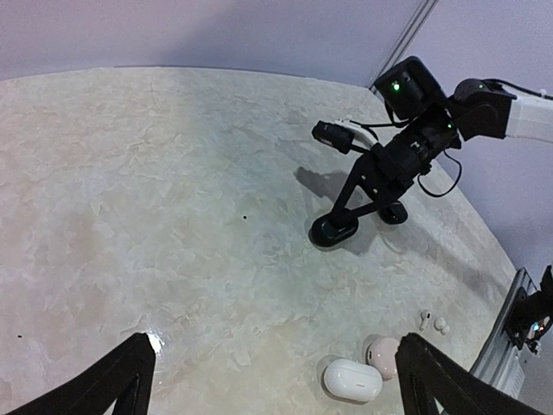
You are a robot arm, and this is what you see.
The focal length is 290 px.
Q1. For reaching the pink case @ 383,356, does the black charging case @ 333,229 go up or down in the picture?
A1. down

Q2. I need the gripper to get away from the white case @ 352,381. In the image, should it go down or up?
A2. up

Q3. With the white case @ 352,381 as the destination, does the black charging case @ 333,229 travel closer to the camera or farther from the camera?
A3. closer

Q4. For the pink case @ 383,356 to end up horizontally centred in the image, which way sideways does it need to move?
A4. left

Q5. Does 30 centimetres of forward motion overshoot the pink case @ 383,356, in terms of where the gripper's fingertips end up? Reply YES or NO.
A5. YES

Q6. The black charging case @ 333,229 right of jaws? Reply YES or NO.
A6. YES

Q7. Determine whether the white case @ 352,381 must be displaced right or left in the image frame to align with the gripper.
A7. left

